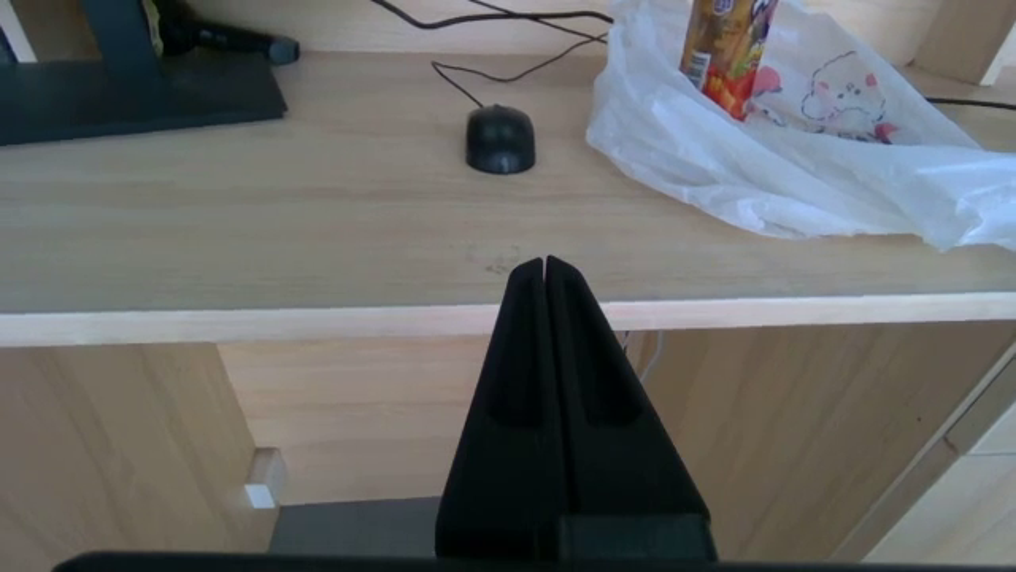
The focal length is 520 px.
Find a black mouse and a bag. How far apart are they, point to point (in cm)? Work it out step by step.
Black mouse: at (499, 132), depth: about 37.4 cm
Bag: at (845, 159), depth: about 26.5 cm
Difference across the image: about 18.8 cm
Depth difference = 37.4 - 26.5 = 10.9 cm
Straight-line distance = sqrt(difference across the image^2 + depth difference^2) = sqrt(18.8^2 + 10.9^2) = 21.7 cm
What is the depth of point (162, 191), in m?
0.328
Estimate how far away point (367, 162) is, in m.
0.377
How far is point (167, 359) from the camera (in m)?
0.717
